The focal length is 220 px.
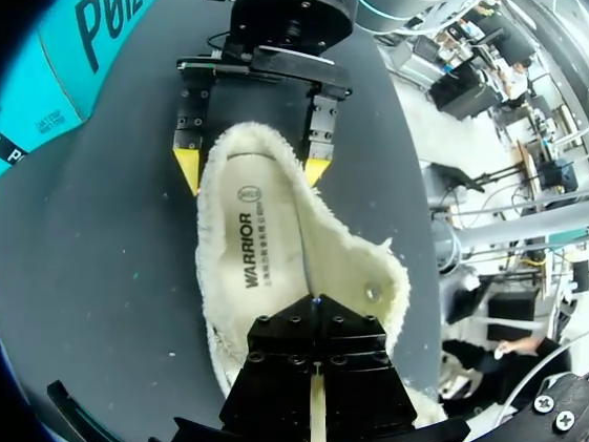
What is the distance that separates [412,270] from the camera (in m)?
0.224

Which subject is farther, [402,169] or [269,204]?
[402,169]

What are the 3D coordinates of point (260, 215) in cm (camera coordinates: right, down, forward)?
(-2.3, -0.4, 15.4)

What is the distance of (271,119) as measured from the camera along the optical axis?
20.0 centimetres

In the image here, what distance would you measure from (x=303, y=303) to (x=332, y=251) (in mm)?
34

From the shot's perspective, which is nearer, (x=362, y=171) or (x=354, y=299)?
(x=354, y=299)

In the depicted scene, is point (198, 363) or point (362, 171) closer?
point (198, 363)

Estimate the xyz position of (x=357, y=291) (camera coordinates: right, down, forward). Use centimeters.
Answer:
(3.2, 3.6, 10.7)

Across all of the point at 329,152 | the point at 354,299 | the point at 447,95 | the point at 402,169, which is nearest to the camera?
the point at 354,299

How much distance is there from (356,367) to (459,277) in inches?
44.40

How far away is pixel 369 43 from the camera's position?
0.302 meters

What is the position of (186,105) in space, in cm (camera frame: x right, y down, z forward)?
(-7.9, -8.1, 12.9)

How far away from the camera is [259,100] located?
7.88 inches

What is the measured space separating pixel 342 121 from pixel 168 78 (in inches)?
7.99

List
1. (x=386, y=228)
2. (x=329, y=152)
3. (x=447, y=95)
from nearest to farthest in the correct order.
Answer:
(x=329, y=152), (x=386, y=228), (x=447, y=95)

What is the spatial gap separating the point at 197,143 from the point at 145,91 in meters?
0.120

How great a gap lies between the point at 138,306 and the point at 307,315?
142 millimetres

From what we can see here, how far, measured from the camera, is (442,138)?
1.532m

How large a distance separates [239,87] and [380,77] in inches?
9.09

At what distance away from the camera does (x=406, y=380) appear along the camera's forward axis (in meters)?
0.197

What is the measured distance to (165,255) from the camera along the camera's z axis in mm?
151

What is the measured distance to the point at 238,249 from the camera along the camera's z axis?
0.146 meters

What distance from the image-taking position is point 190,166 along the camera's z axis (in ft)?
0.460
